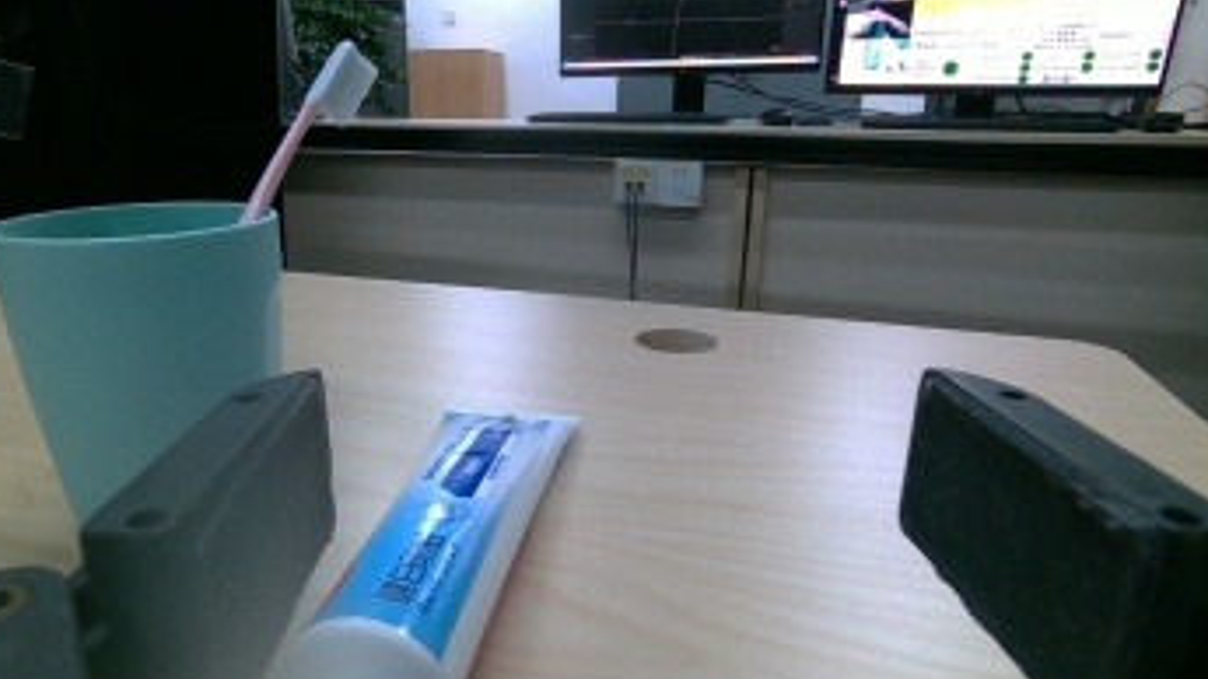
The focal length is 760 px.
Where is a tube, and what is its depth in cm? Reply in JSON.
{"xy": [379, 652], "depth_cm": 15.0}
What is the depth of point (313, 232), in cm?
172.3
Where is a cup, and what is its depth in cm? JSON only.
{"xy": [138, 285], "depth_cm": 21.4}
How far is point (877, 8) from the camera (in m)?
1.53
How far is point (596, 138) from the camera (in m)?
1.38
